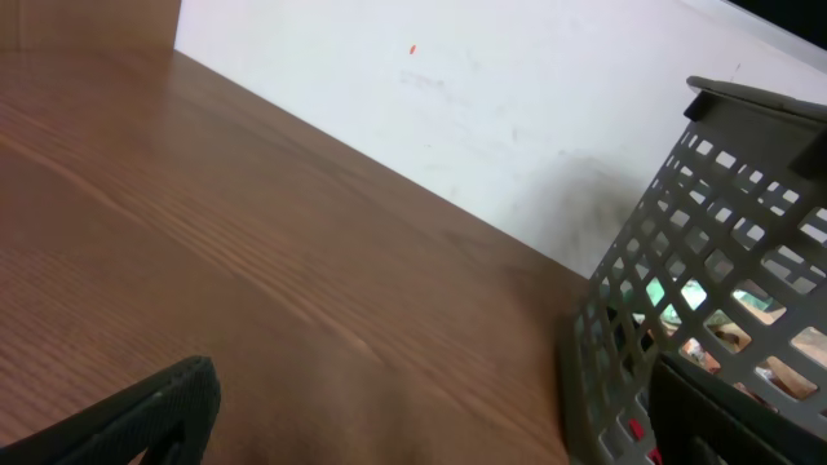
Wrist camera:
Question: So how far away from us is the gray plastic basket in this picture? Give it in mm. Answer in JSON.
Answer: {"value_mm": 241}

